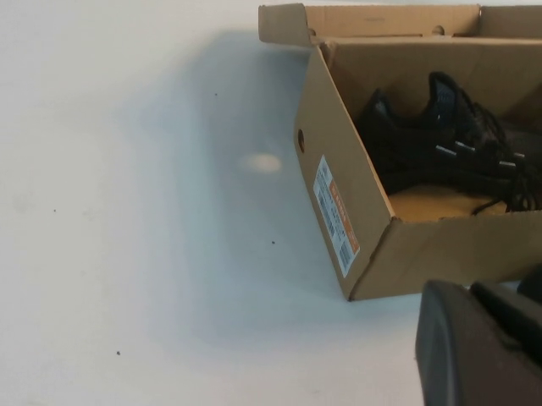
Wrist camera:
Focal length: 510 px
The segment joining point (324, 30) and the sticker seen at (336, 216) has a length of thirty-four centimetres.
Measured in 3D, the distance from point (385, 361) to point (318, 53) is twenty-eight centimetres.
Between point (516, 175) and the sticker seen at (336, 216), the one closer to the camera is the sticker seen at (336, 216).
